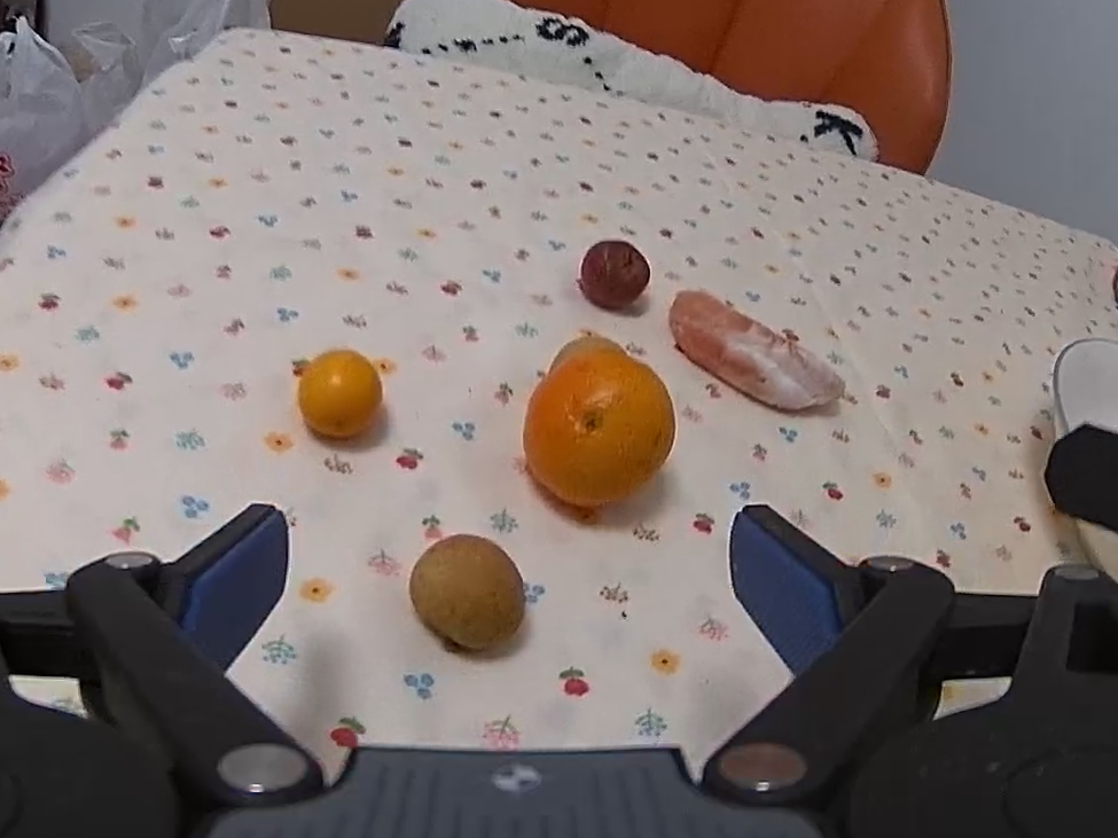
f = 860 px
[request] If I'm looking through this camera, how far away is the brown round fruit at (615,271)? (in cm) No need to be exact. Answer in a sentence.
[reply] The distance between the lens and the brown round fruit at (615,271) is 32 cm.
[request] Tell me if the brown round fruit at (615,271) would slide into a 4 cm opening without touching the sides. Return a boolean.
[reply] True
